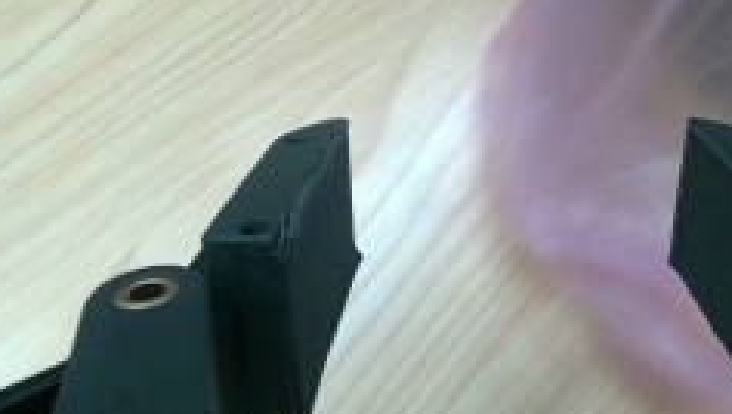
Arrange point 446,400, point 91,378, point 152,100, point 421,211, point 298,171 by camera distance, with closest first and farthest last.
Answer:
point 91,378
point 298,171
point 446,400
point 421,211
point 152,100

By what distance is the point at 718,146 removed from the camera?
88 mm

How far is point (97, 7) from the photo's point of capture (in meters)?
0.233

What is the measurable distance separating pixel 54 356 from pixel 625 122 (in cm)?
15.6

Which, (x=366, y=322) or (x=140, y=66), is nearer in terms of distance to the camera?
(x=366, y=322)

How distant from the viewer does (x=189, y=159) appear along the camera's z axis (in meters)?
0.194

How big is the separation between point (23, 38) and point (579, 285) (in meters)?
0.189

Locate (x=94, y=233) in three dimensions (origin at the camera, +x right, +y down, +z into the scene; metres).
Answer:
(-0.069, 0.006, 0.185)

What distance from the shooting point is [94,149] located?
20.0 cm

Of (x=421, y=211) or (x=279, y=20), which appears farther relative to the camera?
(x=279, y=20)

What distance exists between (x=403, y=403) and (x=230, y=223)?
8.7 centimetres

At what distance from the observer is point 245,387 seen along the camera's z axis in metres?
0.081

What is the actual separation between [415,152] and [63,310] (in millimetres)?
95

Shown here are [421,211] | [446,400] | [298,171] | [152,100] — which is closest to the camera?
[298,171]

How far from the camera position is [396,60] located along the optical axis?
0.667 feet

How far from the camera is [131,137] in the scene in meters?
0.201

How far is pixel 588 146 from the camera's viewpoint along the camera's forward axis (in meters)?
0.178

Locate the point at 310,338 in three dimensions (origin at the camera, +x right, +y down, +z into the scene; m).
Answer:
(-0.006, 0.016, 0.084)

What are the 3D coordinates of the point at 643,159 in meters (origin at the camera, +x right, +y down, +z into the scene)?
(0.076, -0.013, 0.174)

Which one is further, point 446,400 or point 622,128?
point 622,128

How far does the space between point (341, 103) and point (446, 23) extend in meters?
0.044

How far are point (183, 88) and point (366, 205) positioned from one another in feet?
0.232

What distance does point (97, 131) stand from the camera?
8.01 inches
